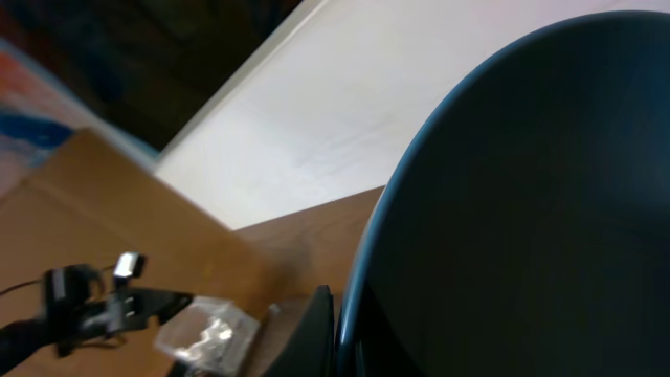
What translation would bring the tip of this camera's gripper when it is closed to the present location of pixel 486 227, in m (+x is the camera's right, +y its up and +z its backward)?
(0.060, 0.019, -0.036)

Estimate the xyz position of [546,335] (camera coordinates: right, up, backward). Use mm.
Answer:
(87, -60, -135)

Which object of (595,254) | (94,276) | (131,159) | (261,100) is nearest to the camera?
(595,254)

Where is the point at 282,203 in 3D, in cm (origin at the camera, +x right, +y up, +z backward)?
(-14.5, -4.9, -99.6)

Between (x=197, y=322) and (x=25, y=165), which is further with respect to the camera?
(x=25, y=165)

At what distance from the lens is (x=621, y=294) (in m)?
0.145

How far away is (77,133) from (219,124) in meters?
0.608

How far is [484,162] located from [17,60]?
142.5 cm

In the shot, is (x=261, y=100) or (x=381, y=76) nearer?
(x=381, y=76)

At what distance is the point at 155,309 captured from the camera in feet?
1.746

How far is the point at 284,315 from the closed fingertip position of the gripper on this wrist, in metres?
0.649

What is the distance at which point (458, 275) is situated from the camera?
0.408 feet

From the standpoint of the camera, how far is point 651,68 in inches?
5.23

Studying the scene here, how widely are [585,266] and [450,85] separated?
15.98 inches

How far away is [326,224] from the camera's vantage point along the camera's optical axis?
82.5 centimetres

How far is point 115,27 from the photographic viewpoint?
91.3cm

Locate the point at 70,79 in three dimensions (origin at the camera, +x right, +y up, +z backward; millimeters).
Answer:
(-837, 345, -1078)

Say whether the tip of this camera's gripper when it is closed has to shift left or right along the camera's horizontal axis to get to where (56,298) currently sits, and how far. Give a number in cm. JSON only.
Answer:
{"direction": "left", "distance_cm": 44.3}

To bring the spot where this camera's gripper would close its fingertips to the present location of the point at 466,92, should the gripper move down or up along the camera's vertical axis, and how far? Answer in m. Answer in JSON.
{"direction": "up", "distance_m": 0.065}

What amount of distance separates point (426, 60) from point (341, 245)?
1.307ft

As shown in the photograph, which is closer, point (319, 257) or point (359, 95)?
point (359, 95)

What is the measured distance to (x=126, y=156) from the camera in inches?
45.52

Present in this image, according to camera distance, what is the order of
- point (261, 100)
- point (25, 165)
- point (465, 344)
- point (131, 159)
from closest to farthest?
point (465, 344), point (261, 100), point (25, 165), point (131, 159)

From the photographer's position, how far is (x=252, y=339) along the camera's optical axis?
69.9 centimetres

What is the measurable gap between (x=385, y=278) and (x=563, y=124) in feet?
0.325

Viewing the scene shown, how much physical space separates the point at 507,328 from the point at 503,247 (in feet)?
0.101

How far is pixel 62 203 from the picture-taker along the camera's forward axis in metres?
1.009
